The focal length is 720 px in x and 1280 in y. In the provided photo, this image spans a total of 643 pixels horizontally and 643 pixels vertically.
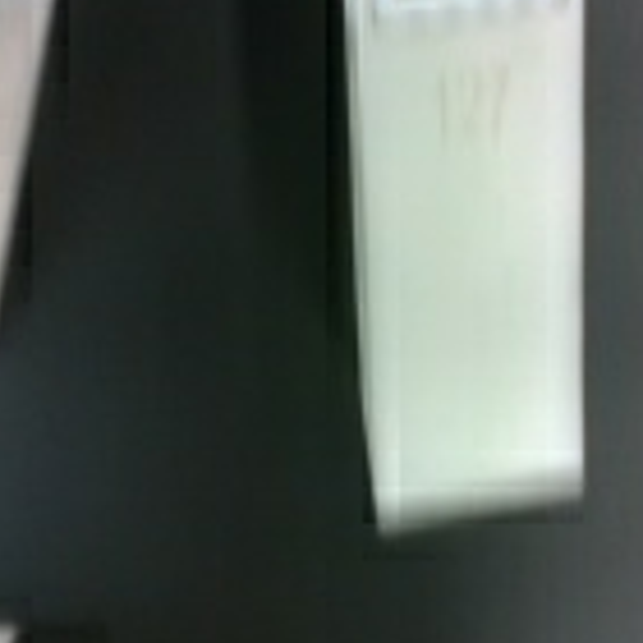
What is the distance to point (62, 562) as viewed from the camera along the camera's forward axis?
0.137 m

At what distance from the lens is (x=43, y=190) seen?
0.126 metres

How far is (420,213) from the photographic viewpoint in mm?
98

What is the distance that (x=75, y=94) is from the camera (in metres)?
0.124

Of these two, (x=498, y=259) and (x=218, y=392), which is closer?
(x=498, y=259)

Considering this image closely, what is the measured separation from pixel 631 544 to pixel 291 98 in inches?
3.26

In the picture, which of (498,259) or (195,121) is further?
(195,121)

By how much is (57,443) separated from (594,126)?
0.101 metres

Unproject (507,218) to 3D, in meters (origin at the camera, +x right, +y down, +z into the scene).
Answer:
(0.026, -0.008, 0.098)

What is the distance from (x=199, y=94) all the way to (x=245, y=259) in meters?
0.018

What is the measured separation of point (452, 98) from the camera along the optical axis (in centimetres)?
9.6

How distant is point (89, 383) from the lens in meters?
0.132

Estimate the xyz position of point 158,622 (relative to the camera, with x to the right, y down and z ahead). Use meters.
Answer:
(-0.030, 0.032, 0.140)

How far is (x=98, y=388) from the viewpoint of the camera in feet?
0.433

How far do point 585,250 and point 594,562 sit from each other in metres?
0.036

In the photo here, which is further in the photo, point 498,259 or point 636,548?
point 636,548

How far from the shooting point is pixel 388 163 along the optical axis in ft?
0.318

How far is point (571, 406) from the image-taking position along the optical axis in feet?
0.335

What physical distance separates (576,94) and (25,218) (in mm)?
90

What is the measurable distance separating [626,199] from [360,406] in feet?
0.176

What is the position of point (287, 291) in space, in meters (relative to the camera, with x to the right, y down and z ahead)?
(-0.006, -0.003, 0.130)
